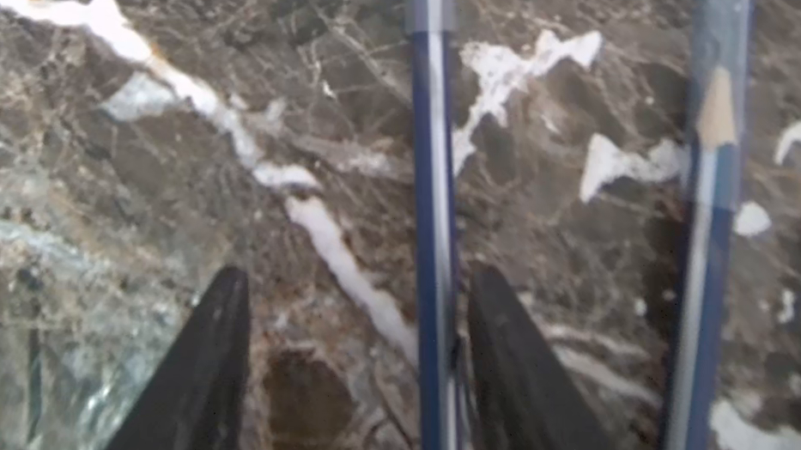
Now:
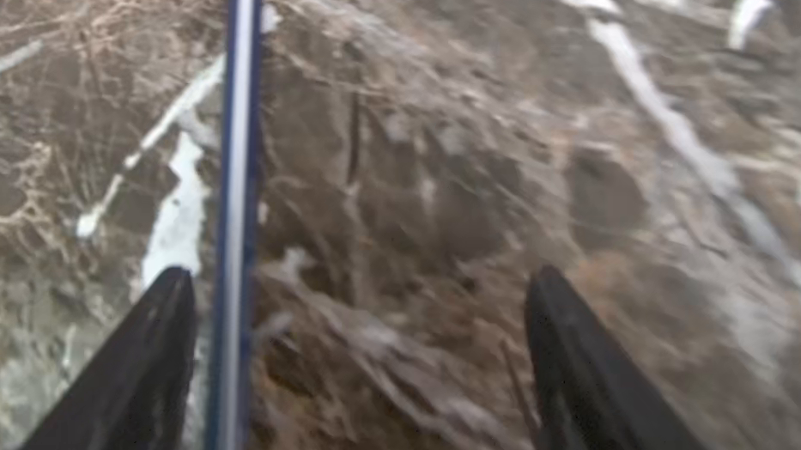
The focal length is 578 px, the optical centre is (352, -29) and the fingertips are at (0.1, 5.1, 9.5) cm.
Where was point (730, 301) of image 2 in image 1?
out of view
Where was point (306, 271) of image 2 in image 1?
out of view
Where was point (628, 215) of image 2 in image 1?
[334, 419]
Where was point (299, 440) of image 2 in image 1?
out of view
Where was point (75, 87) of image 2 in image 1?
out of view
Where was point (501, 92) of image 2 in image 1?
[194, 301]
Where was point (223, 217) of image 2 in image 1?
out of view
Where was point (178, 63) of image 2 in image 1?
out of view
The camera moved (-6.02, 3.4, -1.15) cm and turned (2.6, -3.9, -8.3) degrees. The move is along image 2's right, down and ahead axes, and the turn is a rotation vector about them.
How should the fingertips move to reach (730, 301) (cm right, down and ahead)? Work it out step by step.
In image 1: out of view, so can't triangulate
Estimated depth ≈ 10.6 cm
Right of the camera ≈ 7.0 cm
Down from the camera ≈ 5.7 cm
Offset = (right, down, depth) − fingertips = (7.0, 5.7, 10.6) − (0.1, 5.1, 9.5) = (6.9, 0.6, 1.1) cm
Is that point where the fingertips would close? no
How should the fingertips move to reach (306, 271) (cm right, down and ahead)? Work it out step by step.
In image 1: out of view, so can't triangulate
Estimated depth ≈ 11.0 cm
Right of the camera ≈ -0.9 cm
Down from the camera ≈ 5.3 cm
Offset = (right, down, depth) − fingertips = (-0.9, 5.3, 11.0) − (0.1, 5.1, 9.5) = (-1.0, 0.2, 1.5) cm
Is that point where the fingertips would close? maybe
